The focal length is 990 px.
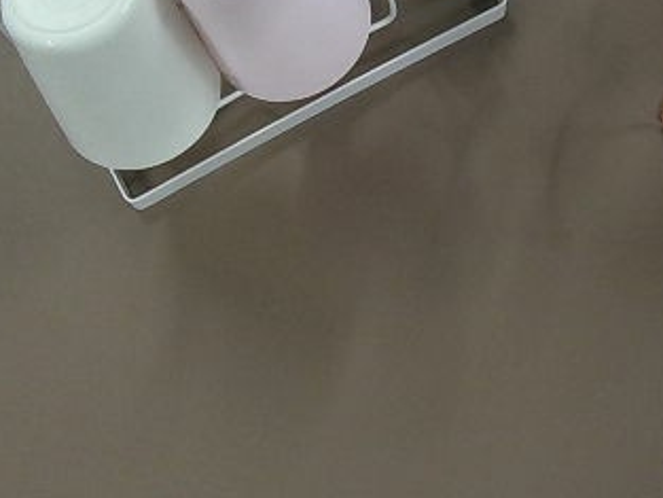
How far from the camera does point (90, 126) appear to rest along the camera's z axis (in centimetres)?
41.4

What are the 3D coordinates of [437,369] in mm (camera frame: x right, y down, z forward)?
(54, 62, 503)

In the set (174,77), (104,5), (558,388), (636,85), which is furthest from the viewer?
(636,85)

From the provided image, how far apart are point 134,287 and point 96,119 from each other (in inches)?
5.83

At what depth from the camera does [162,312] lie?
532 millimetres

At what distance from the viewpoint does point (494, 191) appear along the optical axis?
52.5 centimetres

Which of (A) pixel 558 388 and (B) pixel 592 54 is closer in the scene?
(A) pixel 558 388

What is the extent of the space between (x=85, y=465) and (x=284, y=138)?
0.657ft

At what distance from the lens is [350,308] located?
1.699 feet

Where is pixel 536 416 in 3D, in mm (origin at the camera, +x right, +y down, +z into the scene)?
(103, 83, 489)

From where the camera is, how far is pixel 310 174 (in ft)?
1.776

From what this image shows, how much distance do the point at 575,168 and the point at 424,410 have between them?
5.99 inches

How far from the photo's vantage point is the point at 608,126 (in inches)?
20.74

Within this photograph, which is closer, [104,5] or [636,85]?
[104,5]

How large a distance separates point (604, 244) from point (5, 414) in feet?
1.066

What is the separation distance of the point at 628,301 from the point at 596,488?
0.311 feet

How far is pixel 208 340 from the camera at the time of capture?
0.524 metres

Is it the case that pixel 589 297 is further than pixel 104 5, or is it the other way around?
pixel 589 297

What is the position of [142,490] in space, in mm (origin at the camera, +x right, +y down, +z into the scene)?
(-94, 121, 506)

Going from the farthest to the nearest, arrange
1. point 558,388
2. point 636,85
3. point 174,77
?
point 636,85 → point 558,388 → point 174,77

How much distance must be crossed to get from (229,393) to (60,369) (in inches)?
3.62

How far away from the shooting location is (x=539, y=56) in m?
0.544

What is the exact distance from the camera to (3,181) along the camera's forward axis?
1.856ft
